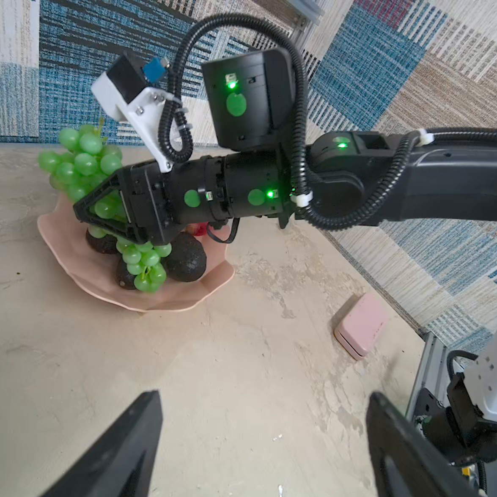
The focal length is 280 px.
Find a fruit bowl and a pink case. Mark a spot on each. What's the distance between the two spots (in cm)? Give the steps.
Fruit bowl: pixel (89, 267), depth: about 35.4 cm
Pink case: pixel (358, 332), depth: about 52.6 cm
Offset in the image plane: about 41.1 cm
Depth offset = 52.6 - 35.4 = 17.2 cm
Total distance = sqrt(offset in the image plane^2 + depth offset^2) = sqrt(41.1^2 + 17.2^2) = 44.6 cm
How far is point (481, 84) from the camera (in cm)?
56.1
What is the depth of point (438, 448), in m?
0.415
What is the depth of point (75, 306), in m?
0.340
